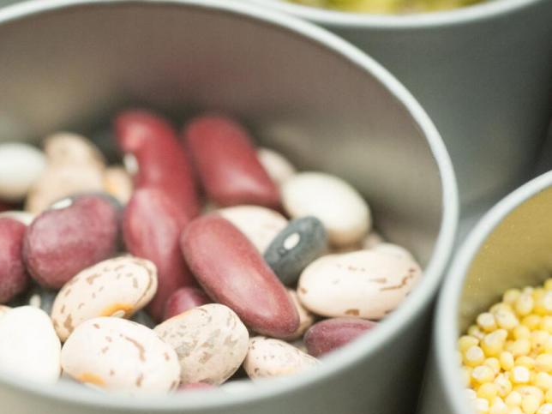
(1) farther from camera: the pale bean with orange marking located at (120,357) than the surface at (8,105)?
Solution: no
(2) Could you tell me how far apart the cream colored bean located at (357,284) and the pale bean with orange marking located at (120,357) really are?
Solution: 31mm
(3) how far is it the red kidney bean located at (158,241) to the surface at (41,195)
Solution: 19mm
